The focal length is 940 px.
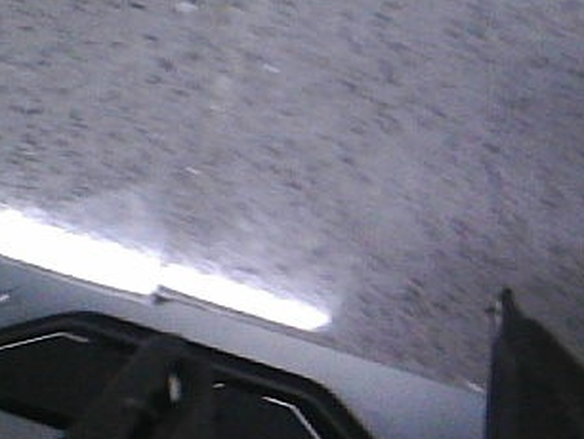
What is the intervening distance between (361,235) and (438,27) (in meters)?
0.064

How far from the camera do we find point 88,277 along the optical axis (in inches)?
11.03

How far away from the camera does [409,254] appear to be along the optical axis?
26.7 centimetres

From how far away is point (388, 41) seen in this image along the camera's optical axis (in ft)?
0.885

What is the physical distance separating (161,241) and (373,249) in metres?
0.062

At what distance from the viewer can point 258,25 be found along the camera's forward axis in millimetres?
275

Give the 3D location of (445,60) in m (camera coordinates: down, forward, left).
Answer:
(-0.046, 0.267, -0.044)

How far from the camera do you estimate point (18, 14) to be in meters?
0.286

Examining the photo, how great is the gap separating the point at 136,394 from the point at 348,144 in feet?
0.592

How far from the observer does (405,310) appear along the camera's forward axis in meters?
0.267

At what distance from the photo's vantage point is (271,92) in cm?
27.4

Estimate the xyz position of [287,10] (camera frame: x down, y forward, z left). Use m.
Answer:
(-0.062, 0.274, 0.001)

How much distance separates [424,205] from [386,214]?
1.1 cm

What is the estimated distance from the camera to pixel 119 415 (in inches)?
3.69

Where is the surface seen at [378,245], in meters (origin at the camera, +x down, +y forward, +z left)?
(0.007, 0.269, -0.025)

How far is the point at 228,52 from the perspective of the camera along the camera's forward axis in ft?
0.906

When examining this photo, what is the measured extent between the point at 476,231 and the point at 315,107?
0.191 feet

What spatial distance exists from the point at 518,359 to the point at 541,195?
0.555 ft
